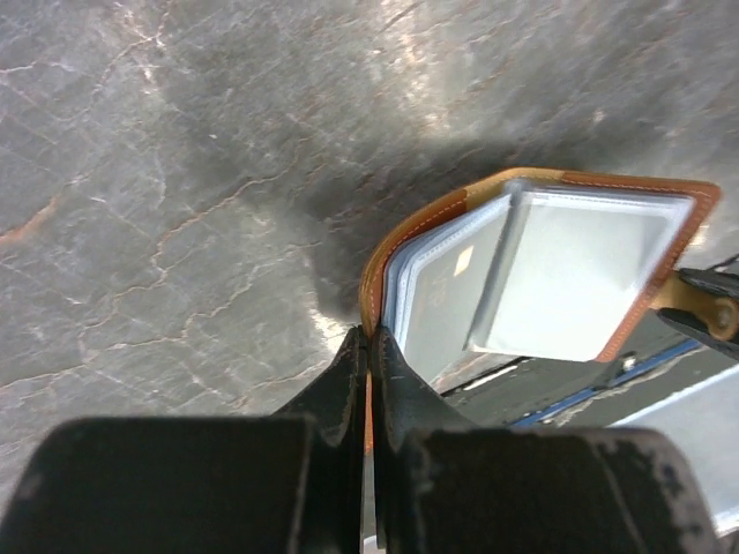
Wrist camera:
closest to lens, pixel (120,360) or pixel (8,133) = pixel (8,133)
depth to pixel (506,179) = 16.2cm
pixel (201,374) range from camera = 20.2cm
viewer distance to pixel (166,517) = 2.9cm
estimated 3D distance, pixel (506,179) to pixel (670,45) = 8.2cm
